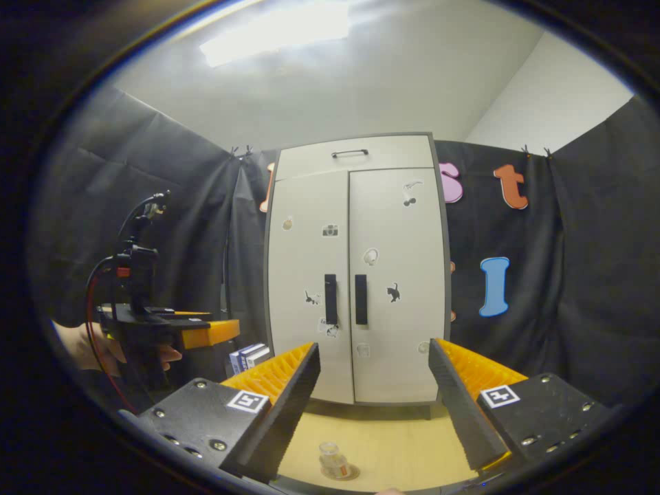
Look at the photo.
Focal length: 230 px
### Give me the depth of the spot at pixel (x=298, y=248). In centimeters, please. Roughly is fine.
roughly 67 centimeters

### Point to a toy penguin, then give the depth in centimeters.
I don't see any toy penguin in this image.

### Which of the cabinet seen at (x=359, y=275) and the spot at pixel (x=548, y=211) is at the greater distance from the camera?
the spot at pixel (x=548, y=211)

